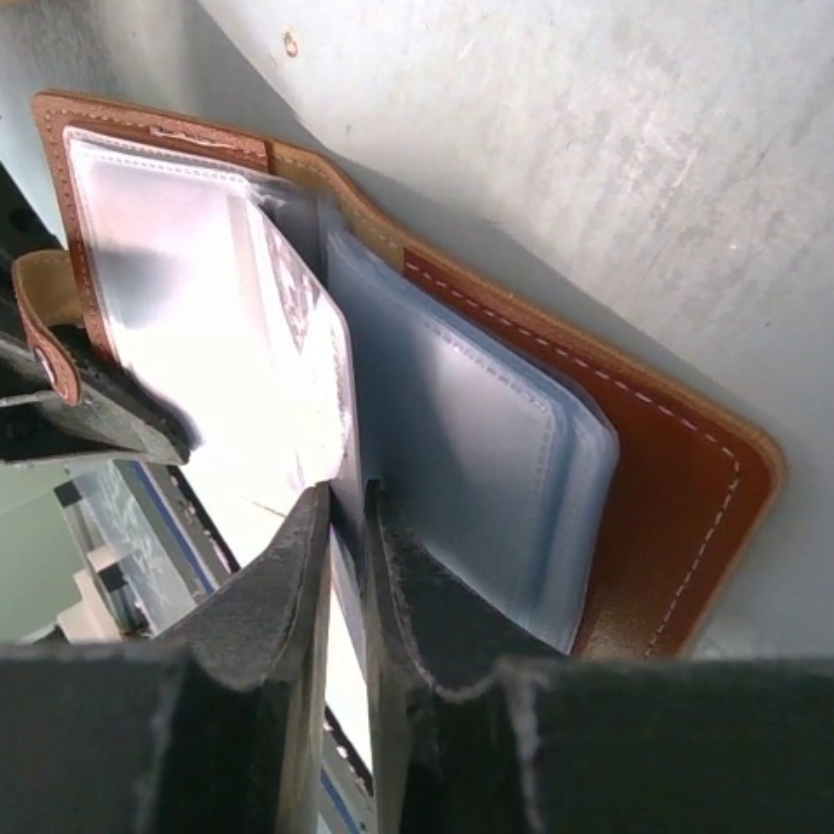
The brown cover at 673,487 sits 7.2 cm from the gripper's fingertips.
